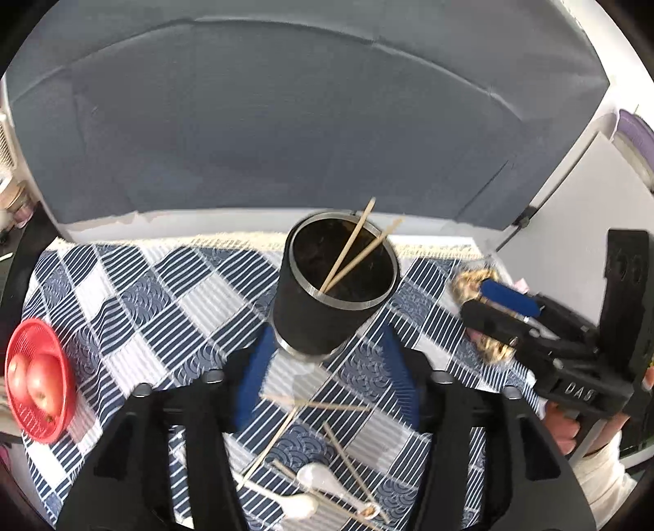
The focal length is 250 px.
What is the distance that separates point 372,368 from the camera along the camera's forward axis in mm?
326

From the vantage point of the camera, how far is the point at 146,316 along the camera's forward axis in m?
0.28

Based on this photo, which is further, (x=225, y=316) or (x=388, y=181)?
(x=388, y=181)

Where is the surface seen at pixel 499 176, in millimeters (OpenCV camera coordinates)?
(380, -196, 430)

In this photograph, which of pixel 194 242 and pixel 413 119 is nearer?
pixel 413 119

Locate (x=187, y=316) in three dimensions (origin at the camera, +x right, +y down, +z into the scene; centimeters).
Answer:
(-18.7, 6.8, 29.9)

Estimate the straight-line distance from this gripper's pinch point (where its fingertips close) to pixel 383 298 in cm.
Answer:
8.7

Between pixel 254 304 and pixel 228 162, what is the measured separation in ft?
0.69

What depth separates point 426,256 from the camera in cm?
47.0

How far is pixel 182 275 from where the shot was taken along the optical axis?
0.33 meters

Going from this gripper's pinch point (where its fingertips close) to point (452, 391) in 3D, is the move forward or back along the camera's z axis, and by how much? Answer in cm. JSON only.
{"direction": "back", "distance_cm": 6.5}

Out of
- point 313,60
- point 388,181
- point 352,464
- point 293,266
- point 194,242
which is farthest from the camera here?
point 388,181

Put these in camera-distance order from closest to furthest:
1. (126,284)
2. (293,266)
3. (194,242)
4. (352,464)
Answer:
(293,266) < (352,464) < (126,284) < (194,242)

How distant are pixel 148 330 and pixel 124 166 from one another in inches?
9.81

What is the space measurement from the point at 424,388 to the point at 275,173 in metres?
0.36

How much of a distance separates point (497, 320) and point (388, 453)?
0.26 metres

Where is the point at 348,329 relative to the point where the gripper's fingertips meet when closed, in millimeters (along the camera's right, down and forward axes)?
(21, 24, 101)

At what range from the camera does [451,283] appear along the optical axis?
446mm

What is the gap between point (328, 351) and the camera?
30.0 cm

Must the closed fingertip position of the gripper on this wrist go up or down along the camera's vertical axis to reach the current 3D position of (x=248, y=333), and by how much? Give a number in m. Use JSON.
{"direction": "down", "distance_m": 0.053}

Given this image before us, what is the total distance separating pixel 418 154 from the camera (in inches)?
14.60

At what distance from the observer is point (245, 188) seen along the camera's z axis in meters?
0.38

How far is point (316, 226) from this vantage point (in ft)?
0.78

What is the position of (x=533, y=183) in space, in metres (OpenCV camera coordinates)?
(0.532, -0.212, 0.457)

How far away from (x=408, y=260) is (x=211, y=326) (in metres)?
0.35

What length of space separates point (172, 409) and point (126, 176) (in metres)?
0.39
